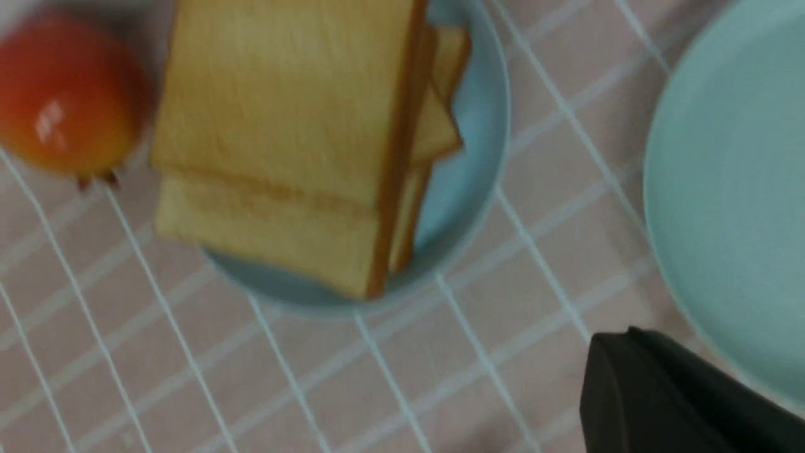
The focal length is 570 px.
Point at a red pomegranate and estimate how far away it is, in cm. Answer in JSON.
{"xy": [70, 100], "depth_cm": 27.1}
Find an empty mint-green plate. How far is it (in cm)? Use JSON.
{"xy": [729, 188], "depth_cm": 27.8}
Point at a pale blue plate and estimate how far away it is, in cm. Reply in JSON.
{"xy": [472, 156], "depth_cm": 29.2}
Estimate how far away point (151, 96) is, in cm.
30.7
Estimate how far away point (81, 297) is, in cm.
35.4
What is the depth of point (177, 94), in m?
0.255
